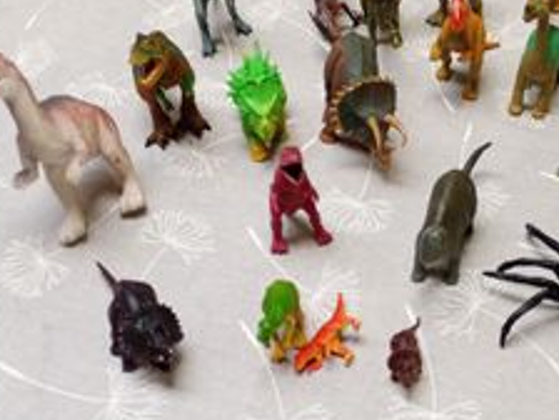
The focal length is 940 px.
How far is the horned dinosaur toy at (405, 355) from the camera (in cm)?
59.1
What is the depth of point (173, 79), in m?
0.65
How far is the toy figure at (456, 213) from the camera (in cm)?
67.3
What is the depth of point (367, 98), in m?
0.74
